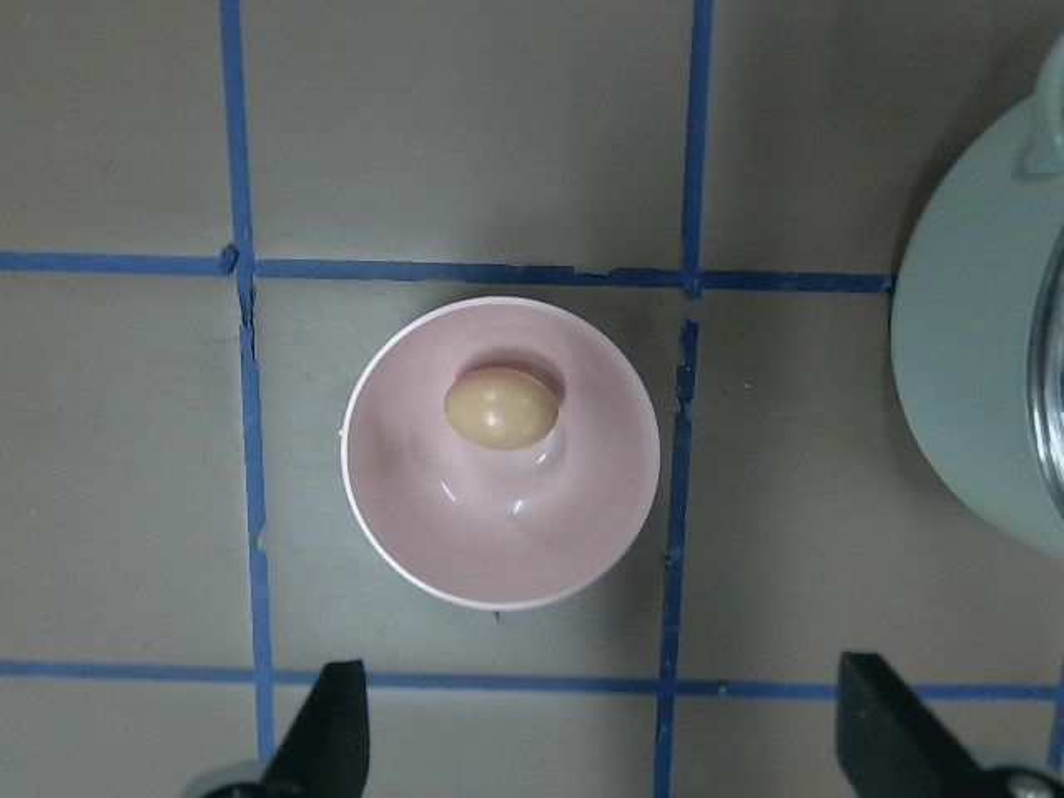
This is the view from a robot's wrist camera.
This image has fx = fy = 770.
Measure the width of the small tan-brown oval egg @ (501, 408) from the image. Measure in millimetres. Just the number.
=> 56
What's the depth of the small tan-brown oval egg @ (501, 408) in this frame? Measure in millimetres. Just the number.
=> 383
